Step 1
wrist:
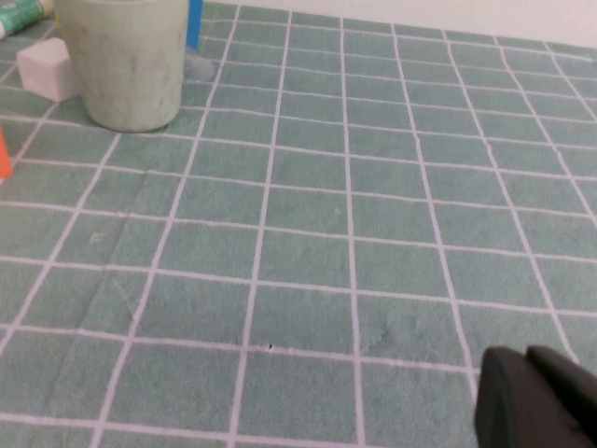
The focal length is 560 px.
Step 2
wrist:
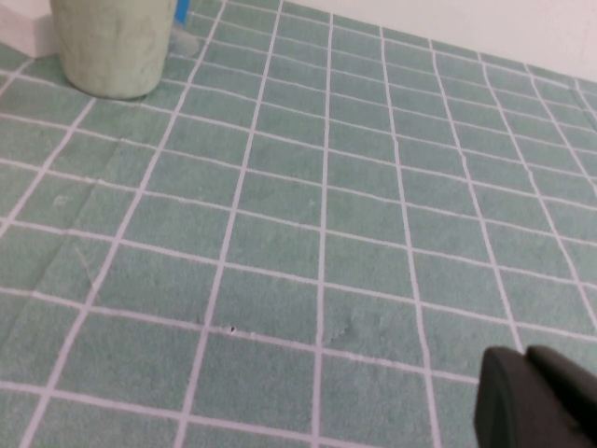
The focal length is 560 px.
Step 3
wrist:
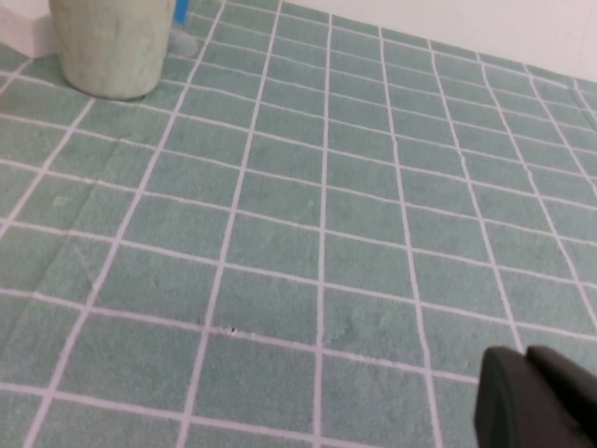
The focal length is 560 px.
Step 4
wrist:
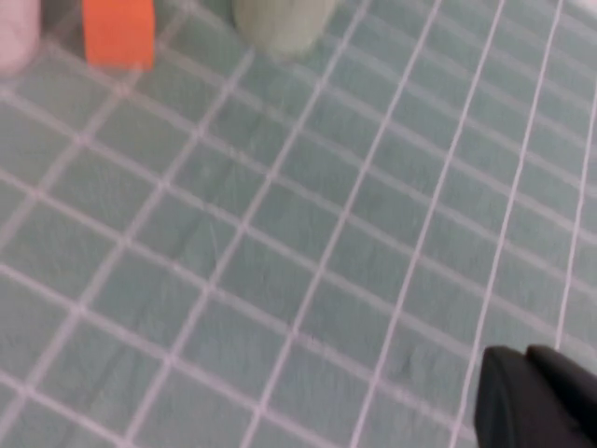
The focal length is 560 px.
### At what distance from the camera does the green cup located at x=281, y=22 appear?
34.6 cm

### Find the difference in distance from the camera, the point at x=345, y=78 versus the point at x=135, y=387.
12.3 cm

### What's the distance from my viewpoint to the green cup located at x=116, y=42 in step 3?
32.1 cm

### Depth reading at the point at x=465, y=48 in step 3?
56.4 cm

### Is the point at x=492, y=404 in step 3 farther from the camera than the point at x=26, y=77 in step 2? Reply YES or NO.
NO

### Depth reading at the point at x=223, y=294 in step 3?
25.2 cm

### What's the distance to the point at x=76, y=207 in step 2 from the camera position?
27.1 cm

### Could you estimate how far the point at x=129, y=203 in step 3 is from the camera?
28.3 cm

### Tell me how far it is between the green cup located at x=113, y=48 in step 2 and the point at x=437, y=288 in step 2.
22.3 cm

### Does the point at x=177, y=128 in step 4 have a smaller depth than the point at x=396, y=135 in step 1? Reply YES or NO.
YES

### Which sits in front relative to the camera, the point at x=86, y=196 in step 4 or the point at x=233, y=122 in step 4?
the point at x=86, y=196 in step 4

